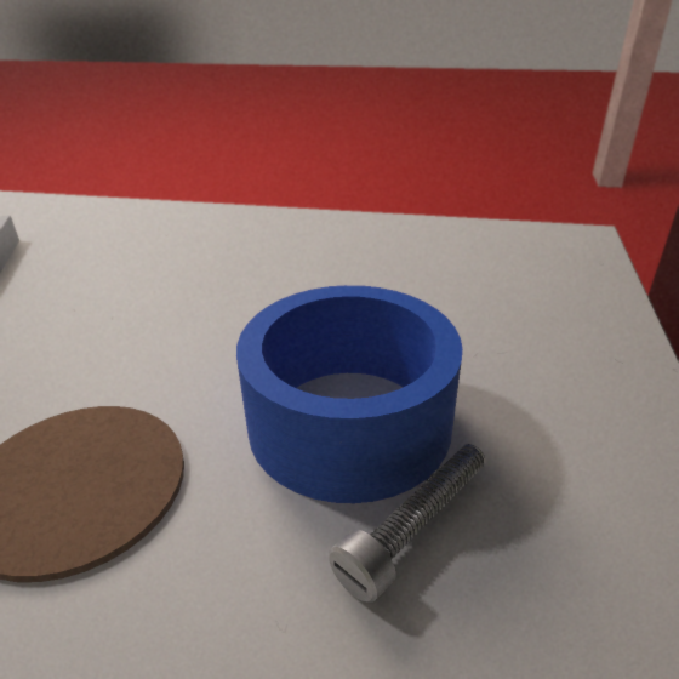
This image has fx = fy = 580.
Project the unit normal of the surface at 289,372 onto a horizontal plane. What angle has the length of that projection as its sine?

about 90°

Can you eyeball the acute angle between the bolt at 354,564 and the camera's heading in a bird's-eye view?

about 44°

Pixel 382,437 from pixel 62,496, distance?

about 13.6 cm

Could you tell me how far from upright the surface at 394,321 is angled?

about 0°

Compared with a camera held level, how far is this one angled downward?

about 35°

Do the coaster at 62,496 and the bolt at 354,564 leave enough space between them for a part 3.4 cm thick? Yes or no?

yes

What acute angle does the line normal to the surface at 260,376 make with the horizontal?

about 90°

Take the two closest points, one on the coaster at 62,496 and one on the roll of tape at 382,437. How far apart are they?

about 3.0 cm

